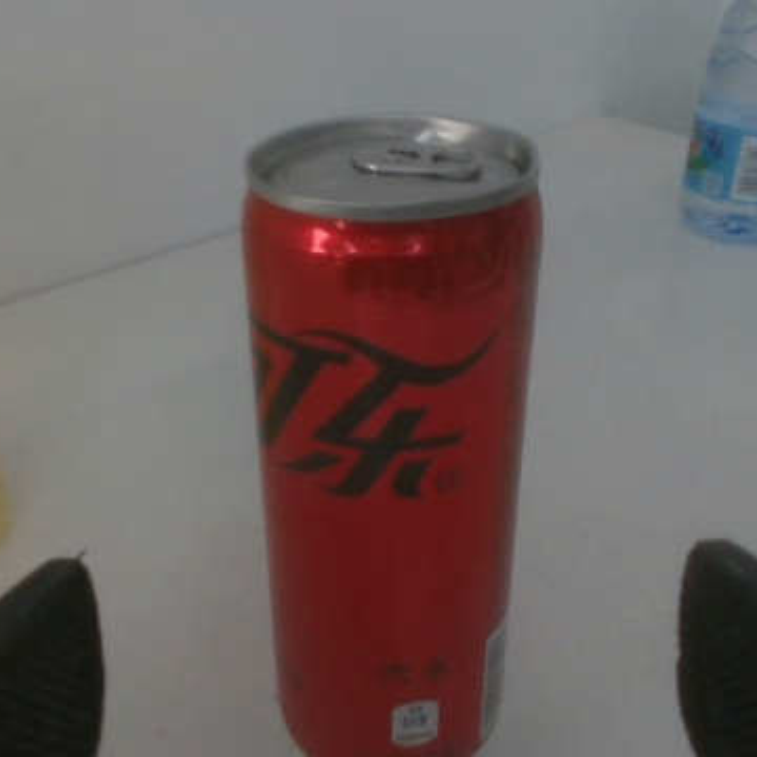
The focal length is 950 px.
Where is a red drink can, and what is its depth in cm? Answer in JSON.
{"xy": [392, 200], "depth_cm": 15.3}
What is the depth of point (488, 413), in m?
0.177
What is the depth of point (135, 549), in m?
0.309
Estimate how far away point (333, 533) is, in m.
0.184
